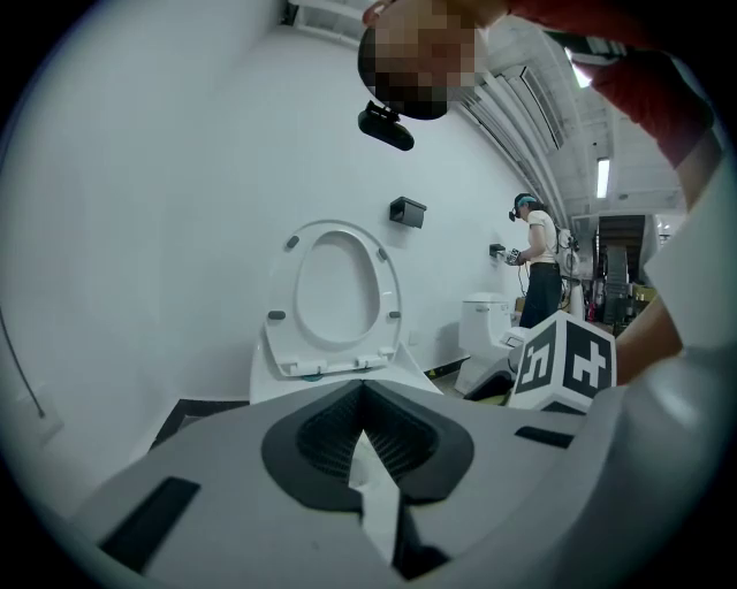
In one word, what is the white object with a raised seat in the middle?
Toilet
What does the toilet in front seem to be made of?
White ceramic, with a plastic seat
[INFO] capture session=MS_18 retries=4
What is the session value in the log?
The session value is MS_18.
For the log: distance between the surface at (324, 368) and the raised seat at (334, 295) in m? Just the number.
0.188
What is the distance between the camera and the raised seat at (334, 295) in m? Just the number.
0.454
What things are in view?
There are two white toilets, two black wall-mounted holders, a cube with black and white markers, two people, ceiling lights and part of a grey gripper.
